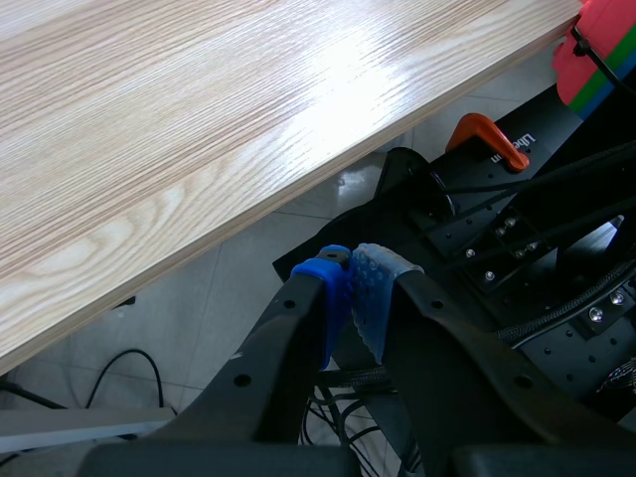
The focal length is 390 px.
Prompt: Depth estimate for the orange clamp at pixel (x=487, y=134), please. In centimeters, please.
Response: 47.4 cm

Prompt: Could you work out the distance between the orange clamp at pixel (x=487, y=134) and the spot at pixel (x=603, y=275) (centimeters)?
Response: 20.7 cm

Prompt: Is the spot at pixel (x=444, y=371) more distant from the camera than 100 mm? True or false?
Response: false

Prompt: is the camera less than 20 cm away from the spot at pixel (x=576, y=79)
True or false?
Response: false

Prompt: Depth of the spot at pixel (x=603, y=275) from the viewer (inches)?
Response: 14.5 in

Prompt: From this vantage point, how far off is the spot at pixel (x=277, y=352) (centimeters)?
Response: 7.3 cm

